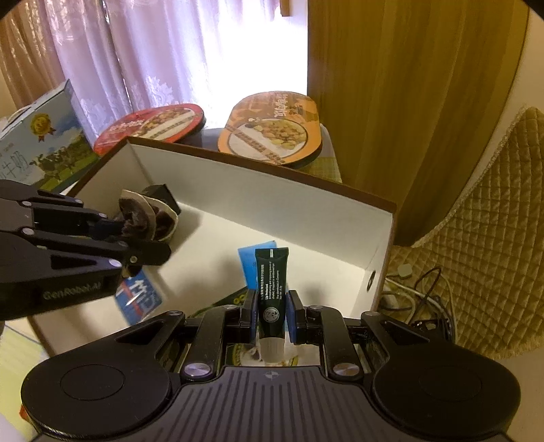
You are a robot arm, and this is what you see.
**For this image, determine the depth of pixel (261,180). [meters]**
0.243 meters

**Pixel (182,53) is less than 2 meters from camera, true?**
yes

